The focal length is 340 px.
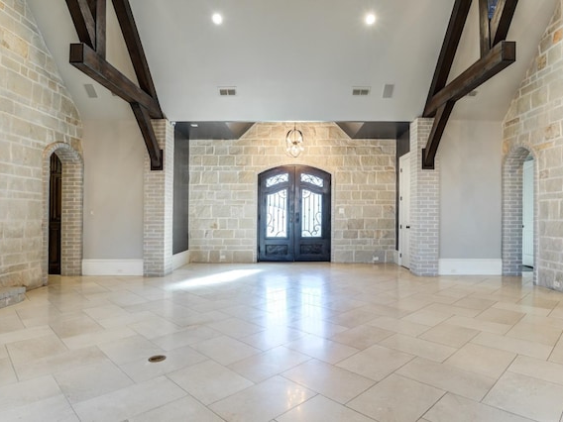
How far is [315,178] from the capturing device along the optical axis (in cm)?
833

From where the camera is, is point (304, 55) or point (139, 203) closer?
point (304, 55)

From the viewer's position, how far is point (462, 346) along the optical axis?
118 inches

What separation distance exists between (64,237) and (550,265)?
27.8ft

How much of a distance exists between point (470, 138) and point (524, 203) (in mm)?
3092

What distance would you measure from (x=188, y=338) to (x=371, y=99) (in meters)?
5.05

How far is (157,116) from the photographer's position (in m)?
6.45

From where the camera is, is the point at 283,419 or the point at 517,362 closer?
the point at 283,419

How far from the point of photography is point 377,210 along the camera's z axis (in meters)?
8.12

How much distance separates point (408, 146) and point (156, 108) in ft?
16.6

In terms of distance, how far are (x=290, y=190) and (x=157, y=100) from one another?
358 centimetres

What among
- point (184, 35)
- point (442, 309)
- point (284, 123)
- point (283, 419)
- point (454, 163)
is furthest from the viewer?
point (284, 123)

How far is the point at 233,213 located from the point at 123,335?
5031 millimetres

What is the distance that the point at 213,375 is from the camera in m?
2.50

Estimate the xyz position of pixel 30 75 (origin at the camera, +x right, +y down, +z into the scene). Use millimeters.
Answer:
(-3796, -2047, 5272)

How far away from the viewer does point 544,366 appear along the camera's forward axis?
260 centimetres

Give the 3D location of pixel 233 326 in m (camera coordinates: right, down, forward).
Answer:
(-0.50, 1.22, 3.61)

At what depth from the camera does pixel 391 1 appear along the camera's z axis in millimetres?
4756

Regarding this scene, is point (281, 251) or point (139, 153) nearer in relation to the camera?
point (139, 153)

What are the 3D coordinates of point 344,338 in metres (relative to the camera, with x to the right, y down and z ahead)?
(0.60, 1.22, 3.23)

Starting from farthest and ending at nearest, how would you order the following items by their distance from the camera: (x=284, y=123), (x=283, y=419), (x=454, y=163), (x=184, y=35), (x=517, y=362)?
1. (x=284, y=123)
2. (x=454, y=163)
3. (x=184, y=35)
4. (x=517, y=362)
5. (x=283, y=419)

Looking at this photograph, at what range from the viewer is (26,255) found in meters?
5.34

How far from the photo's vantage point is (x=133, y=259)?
665 cm
